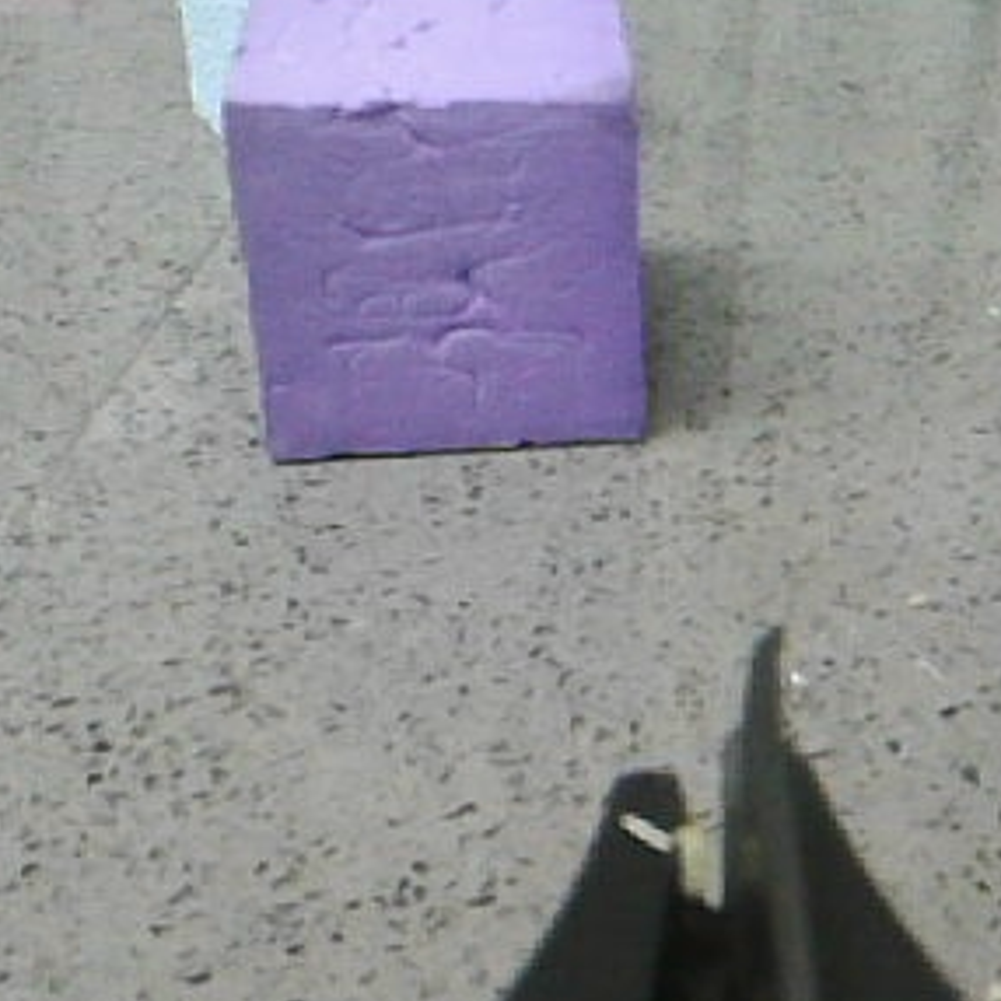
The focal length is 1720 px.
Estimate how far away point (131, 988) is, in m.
0.184
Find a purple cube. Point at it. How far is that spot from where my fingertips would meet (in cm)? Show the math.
Where the fingertips would meet: pixel (729, 897), depth ≈ 11.7 cm
Purple cube: pixel (442, 204), depth ≈ 25.0 cm
Ahead = object depth - fingertip depth = 25.0 - 11.7 = 13.3 cm
Right of the fingertips ≈ -3.8 cm
Down from the fingertips ≈ -6.4 cm
Total distance = √(ahead² + right² + down²) = √(13.3² + (-3.8)² + (-6.4)²) = 15.2 cm
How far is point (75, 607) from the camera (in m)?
0.239
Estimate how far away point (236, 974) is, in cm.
18.6
